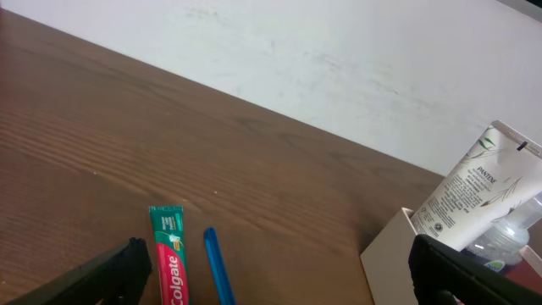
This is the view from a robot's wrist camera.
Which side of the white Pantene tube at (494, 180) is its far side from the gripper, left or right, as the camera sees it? right
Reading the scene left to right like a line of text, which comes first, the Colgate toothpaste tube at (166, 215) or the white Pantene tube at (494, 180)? the Colgate toothpaste tube
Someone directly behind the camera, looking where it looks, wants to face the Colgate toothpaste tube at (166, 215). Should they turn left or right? left
